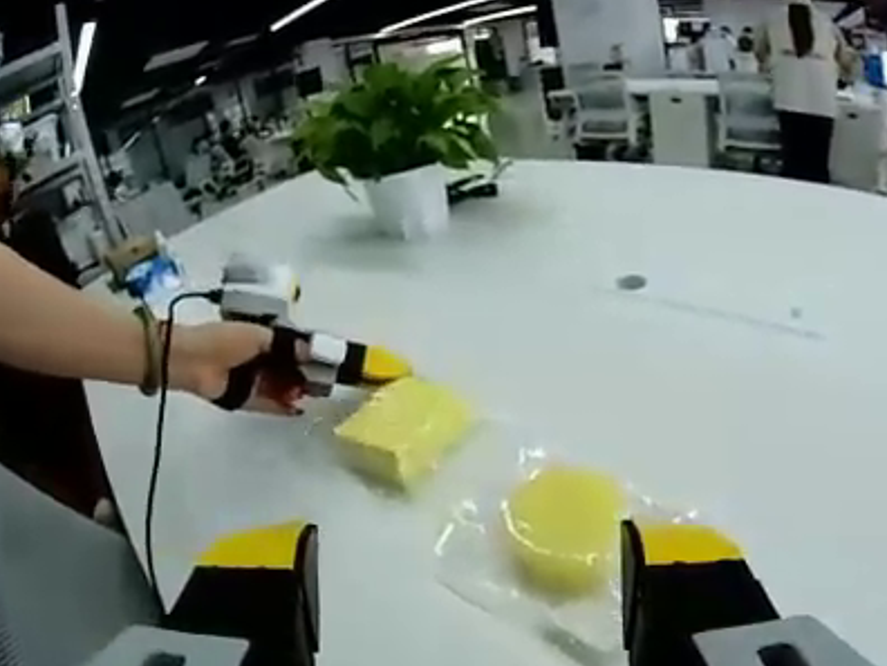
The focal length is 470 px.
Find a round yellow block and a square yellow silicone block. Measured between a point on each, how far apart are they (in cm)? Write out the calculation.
Round yellow block: pixel (563, 525), depth ≈ 26.0 cm
Square yellow silicone block: pixel (404, 427), depth ≈ 36.4 cm
Offset across the image ≈ 11.4 cm
Depth offset = 36.4 - 26.0 = 10.4 cm
Straight-line distance = sqrt(offset across the image^2 + depth offset^2) = sqrt(11.4^2 + 10.4^2) = 15.4 cm
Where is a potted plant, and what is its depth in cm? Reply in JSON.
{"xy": [399, 149], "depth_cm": 75.5}
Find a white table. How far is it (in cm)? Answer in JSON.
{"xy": [825, 440], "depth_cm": 29.4}
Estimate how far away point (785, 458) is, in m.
0.295
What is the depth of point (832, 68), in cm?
169.2
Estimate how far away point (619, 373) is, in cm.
43.1
